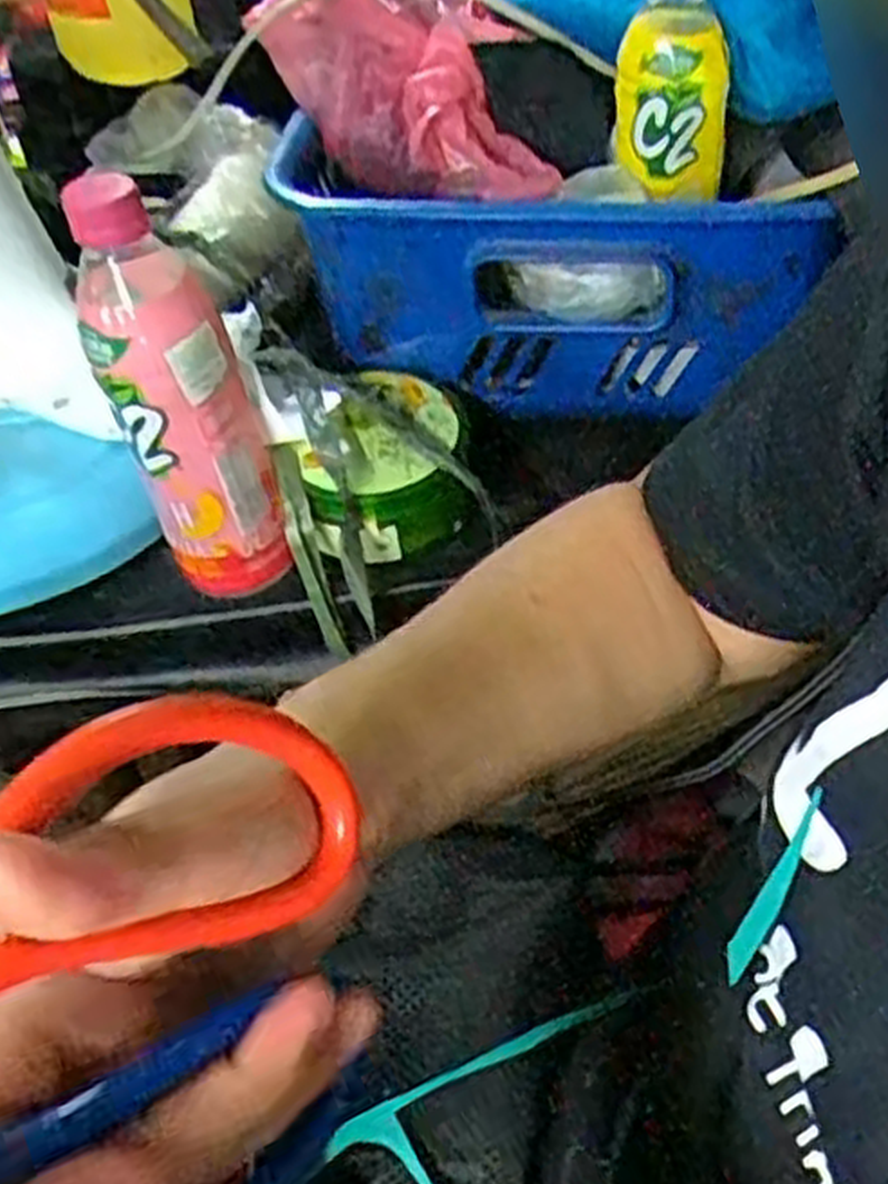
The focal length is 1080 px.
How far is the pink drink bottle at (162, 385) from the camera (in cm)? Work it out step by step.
Edge pixels: (83, 174), (265, 588)
Actual size ~ 21.4 cm
Size in the image = sqrt((265 - 83)**2 + (588 - 174)**2) = 452 px
Depth = focal length * actual size / size in the image = 1080 * 21.4 / 452 = 51.1 cm
